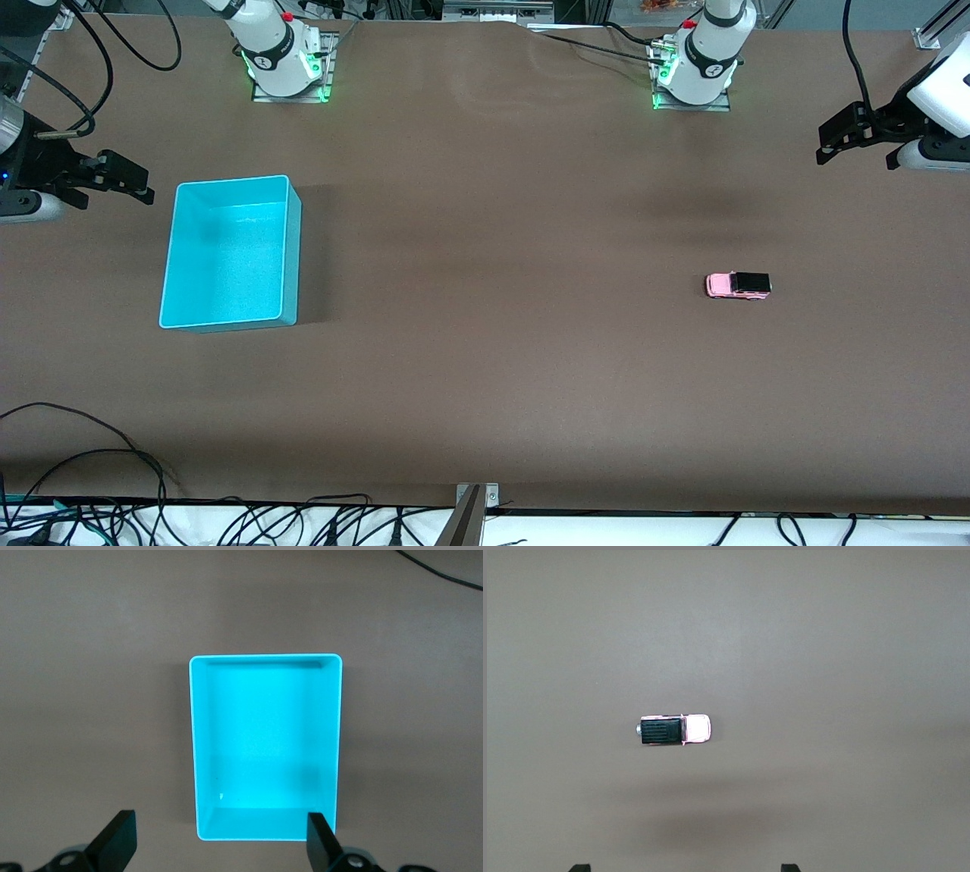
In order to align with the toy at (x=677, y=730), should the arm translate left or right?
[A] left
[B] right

A

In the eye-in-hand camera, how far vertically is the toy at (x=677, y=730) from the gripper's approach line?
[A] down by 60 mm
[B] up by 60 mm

B

